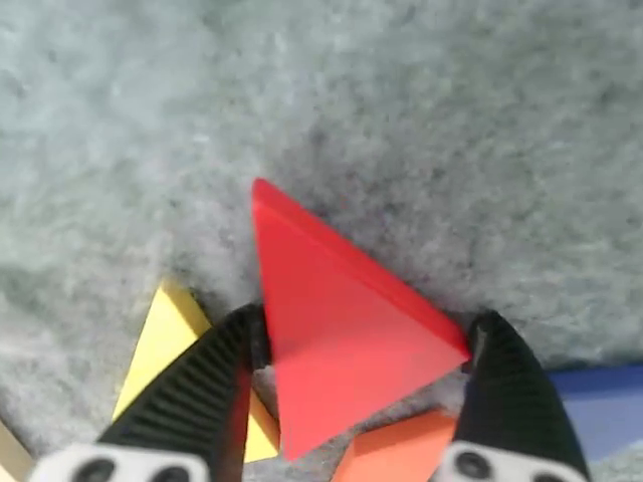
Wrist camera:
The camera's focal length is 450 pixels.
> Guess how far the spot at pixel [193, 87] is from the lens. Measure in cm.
Around 8.8 centimetres.
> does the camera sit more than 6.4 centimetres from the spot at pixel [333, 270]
Yes.
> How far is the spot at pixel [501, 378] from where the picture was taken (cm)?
Around 9.3 centimetres.
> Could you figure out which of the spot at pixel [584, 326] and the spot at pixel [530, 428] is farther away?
The spot at pixel [584, 326].
